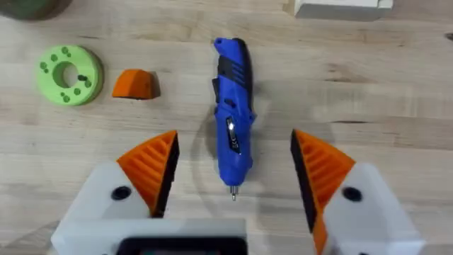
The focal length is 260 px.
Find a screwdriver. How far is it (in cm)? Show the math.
Pixel: (232, 112)
Edge pixels: (230, 38), (239, 185)
Apparent span = √((239 - 230)² + (185 - 38)²) = 147 px
Actual span ≈ 19.9 cm
Depth = focal length · actual span / apparent span = 260 · 19.9 / 147 = 35.2 cm
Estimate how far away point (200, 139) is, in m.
0.390
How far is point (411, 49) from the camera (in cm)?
37.5
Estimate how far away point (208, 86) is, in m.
0.385
